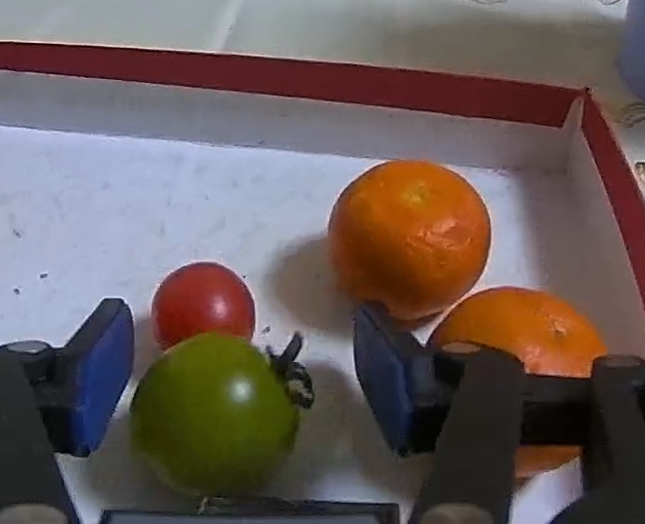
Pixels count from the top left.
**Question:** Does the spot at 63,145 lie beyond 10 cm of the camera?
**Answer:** Yes

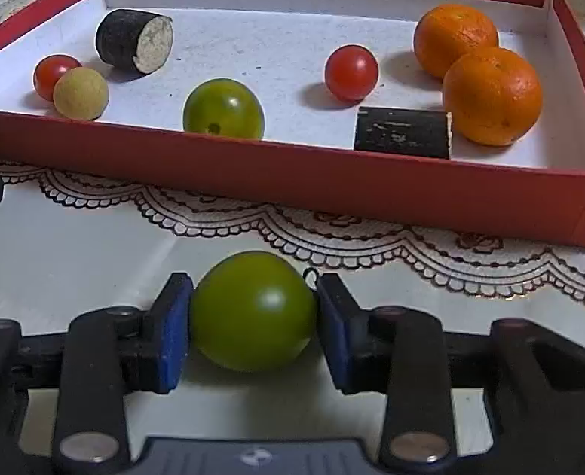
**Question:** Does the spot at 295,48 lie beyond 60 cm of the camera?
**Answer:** No

